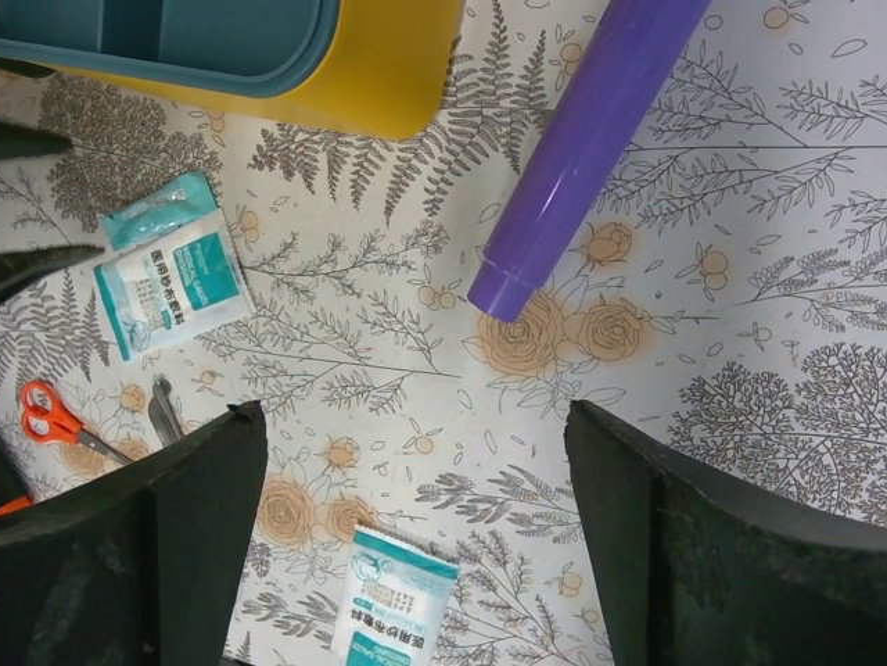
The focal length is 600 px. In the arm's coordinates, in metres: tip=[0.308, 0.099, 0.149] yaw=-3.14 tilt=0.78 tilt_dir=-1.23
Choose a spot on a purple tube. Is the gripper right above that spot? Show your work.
Purple tube: at (582, 160)
Going straight down, the gripper lands at: (513, 333)
Error right in the picture ~ 0.031 m
Error up in the picture ~ 0.075 m
Picture right, in the arm's axes = (cos(yaw), sin(yaw)) = (cos(-3.14), sin(-3.14)) = (-1.000, -0.002)
Picture up, in the arm's axes = (-sin(yaw), cos(yaw)) = (0.002, -1.000)
Move = error right * picture right + error up * picture up = 0.031 * (-1.000, -0.002) + 0.075 * (0.002, -1.000) = (-0.031, -0.075) m
Target = tip + move = (0.308, 0.099) + (-0.031, -0.075) = (0.277, 0.024) m
Length of the move = sqrt((-0.031)**2 + (-0.075)**2) = 0.081 m
Lined up (within 0.02 m)? 0.081 >= 0.02, so no
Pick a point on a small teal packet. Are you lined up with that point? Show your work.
Small teal packet: at (182, 201)
Going straight down, the gripper lands at: (513, 333)
Error right in the picture ~ -0.181 m
Error up in the picture ~ 0.066 m
Picture right, in the arm's axes = (cos(yaw), sin(yaw)) = (cos(-3.14), sin(-3.14)) = (-1.000, -0.002)
Picture up, in the arm's axes = (-sin(yaw), cos(yaw)) = (0.002, -1.000)
Move = error right * picture right + error up * picture up = -0.181 * (-1.000, -0.002) + 0.066 * (0.002, -1.000) = (0.181, -0.066) m
Target = tip + move = (0.308, 0.099) + (0.181, -0.066) = (0.489, 0.033) m
Length of the move = sqrt(0.181**2 + (-0.066)**2) = 0.193 m
Lined up (within 0.02 m)? 0.193 >= 0.02, so no
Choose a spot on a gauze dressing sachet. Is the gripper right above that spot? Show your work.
Gauze dressing sachet: at (398, 582)
Going straight down, the gripper lands at: (513, 333)
Error right in the picture ~ -0.059 m
Error up in the picture ~ -0.138 m
Picture right, in the arm's axes = (cos(yaw), sin(yaw)) = (cos(-3.14), sin(-3.14)) = (-1.000, -0.002)
Picture up, in the arm's axes = (-sin(yaw), cos(yaw)) = (0.002, -1.000)
Move = error right * picture right + error up * picture up = -0.059 * (-1.000, -0.002) + (-0.138) * (0.002, -1.000) = (0.059, 0.138) m
Target = tip + move = (0.308, 0.099) + (0.059, 0.138) = (0.367, 0.237) m
Length of the move = sqrt(0.059**2 + 0.138**2) = 0.150 m
Lined up (within 0.02 m)? 0.150 >= 0.02, so no
